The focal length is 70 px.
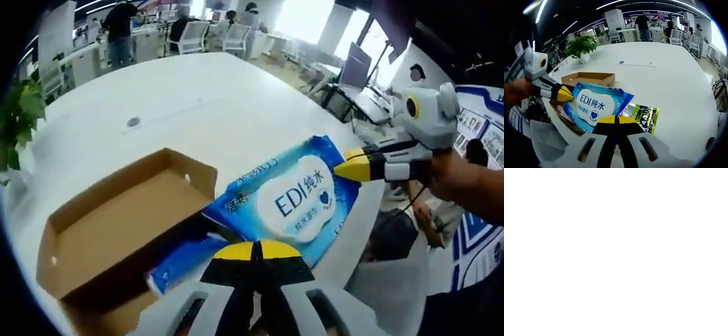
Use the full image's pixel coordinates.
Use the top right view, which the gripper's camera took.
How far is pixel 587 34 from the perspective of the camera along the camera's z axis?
193.23 inches

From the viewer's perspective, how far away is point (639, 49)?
65.7 cm

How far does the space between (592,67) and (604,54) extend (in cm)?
26.0

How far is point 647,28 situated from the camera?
6.287ft

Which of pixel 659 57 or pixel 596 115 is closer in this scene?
pixel 596 115

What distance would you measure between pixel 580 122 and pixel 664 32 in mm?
3328

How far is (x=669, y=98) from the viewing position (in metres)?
0.244

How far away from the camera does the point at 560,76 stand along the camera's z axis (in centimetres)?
72.5

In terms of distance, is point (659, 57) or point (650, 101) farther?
point (659, 57)

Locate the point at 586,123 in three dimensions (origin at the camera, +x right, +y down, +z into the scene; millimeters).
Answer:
(-67, 91, 135)

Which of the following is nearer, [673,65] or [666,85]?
[666,85]

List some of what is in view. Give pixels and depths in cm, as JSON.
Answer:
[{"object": "white table", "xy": [672, 73], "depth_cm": 33.4}]

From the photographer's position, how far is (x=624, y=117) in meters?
0.100

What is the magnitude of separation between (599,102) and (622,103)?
50mm

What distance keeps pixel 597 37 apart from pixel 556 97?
20.121ft

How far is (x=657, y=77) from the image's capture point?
34.4 cm

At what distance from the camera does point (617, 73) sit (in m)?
0.451

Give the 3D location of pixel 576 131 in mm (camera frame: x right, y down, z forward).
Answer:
(-171, 212, 232)
